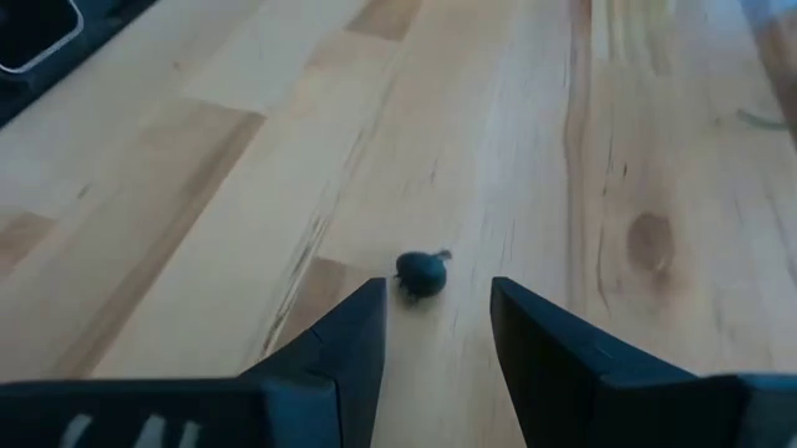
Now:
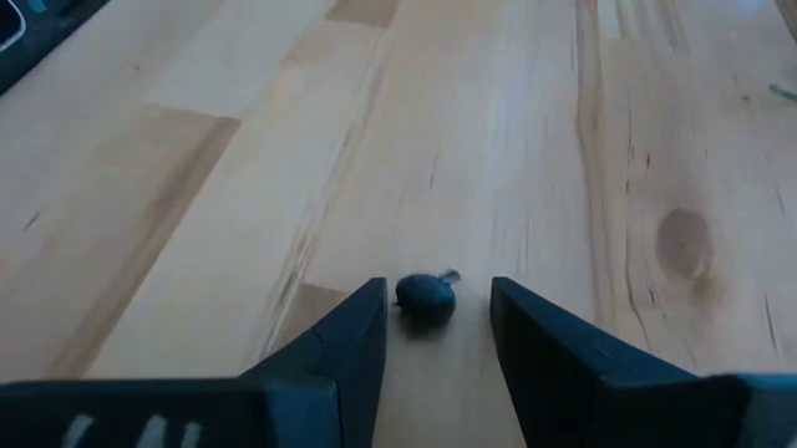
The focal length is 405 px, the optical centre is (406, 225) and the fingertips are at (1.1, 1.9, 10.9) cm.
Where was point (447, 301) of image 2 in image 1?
[440, 275]
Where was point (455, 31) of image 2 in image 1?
[461, 48]
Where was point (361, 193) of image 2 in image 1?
[370, 185]
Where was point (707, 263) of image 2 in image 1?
[669, 260]
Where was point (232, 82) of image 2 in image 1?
[259, 83]
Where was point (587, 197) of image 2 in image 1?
[568, 199]
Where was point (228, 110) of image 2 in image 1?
[255, 106]
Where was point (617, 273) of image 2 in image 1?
[589, 264]
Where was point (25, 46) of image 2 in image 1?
[80, 41]
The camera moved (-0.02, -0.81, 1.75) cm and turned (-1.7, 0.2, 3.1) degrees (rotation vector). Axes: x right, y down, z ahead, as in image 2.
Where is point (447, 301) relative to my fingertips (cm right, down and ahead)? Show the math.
Match in image 1: (440, 275)
Lens distortion: small
Without the rotation = (440, 275) rotated by (1.7, -0.2, -3.1) degrees = (441, 261)
Shift in y = 261 - 301 = -40 px
Pixels from centre = 261 - 225 = 36 px
Depth = (focal length * move down - pixels from centre * move ahead) / shift = (405 * (-0.81) - 36 * 1.75) / (-40) = (-328.05 - 63) / (-40) = -391.05 / (-40) = 9.8 cm
Right of the camera = (x - centre x) * depth / focal length = (447 - 406) * 9.8 / 405 = 1.0 cm
Down from the camera = (y - centre y) * depth / focal length = (301 - 225) * 9.8 / 405 = 1.8 cm
Offset = (right, down, depth) - fingertips = (1.0, 1.8, 9.8) - (1.1, 1.9, 10.9) = (-0.1, -0.1, -1.1) cm
Between the fingers? yes
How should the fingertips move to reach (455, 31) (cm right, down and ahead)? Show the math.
Match in image 1: (461, 48)
Lens distortion: small
Without the rotation = (461, 48) rotated by (1.7, -0.2, -3.1) degrees = (450, 31)
Shift in x = 450 - 455 = -5 px, too small to triangulate
Depth ~ 18.2 cm
Right of the camera = (x - centre x) * depth / focal length = (455 - 406) * 18.2 / 405 = 2.2 cm
Down from the camera = (y - centre y) * depth / focal length = (31 - 225) * 18.2 / 405 = -8.7 cm
Offset = (right, down, depth) - fingertips = (2.2, -8.7, 18.2) - (1.1, 1.9, 10.9) = (1.1, -10.6, 7.3) cm
Between the fingers? no
